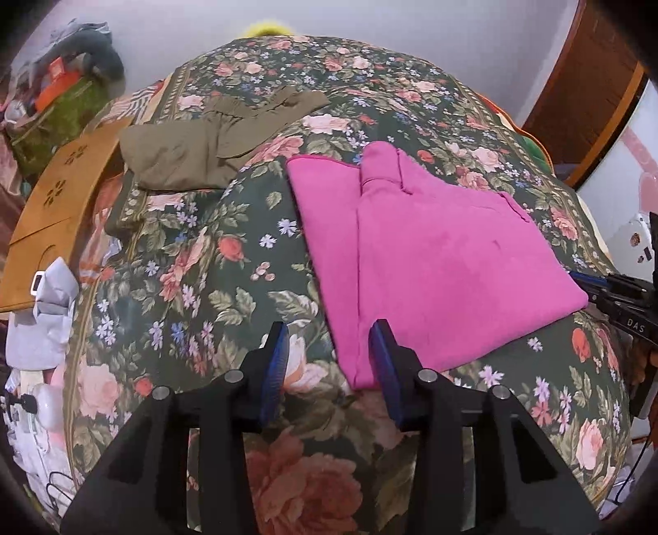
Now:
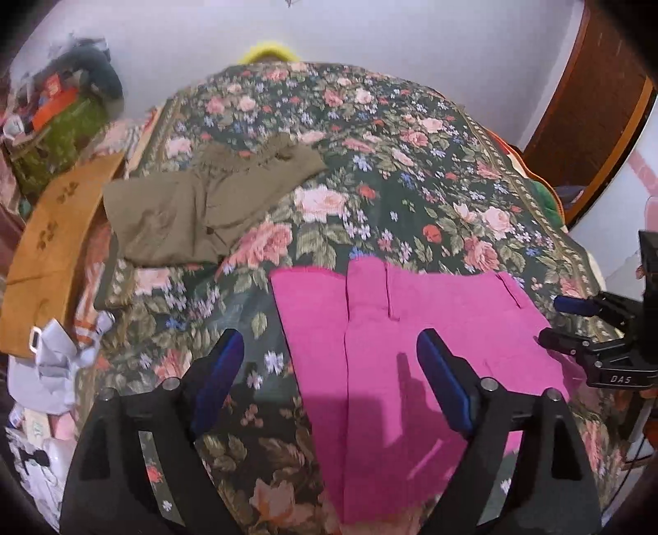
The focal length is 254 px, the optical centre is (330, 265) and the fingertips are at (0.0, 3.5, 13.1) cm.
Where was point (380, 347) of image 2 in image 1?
[393, 212]
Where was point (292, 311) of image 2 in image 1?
[305, 186]
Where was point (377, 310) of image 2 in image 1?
[391, 184]
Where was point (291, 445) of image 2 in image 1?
[302, 296]
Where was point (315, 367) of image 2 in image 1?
[326, 231]
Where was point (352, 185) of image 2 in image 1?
[353, 114]
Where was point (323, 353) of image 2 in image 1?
[334, 220]
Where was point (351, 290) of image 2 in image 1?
[365, 168]
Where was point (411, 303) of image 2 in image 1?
[421, 184]
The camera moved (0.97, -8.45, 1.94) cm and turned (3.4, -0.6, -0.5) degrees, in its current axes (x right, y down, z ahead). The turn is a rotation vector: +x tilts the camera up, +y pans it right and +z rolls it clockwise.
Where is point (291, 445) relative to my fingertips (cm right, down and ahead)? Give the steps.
In image 1: (302, 296)
Lens distortion: too large to triangulate
Depth ≈ 12.3 cm
Right of the camera ≈ -2.3 cm
Down from the camera ≈ 10.8 cm
From the fingertips = (right, down, depth) - fingertips = (-2.3, 10.8, 12.3) - (0.0, 3.5, 13.1) = (-2.3, 7.3, -0.8) cm
Between the fingers? no
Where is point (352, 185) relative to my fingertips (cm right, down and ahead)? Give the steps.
In image 1: (353, 114)
Lens distortion: too large to triangulate
Depth ≈ 27.4 cm
Right of the camera ≈ 2.5 cm
Down from the camera ≈ -9.0 cm
From the fingertips = (right, down, depth) - fingertips = (2.5, -9.0, 27.4) - (0.0, 3.5, 13.1) = (2.5, -12.5, 14.3) cm
Between the fingers? no
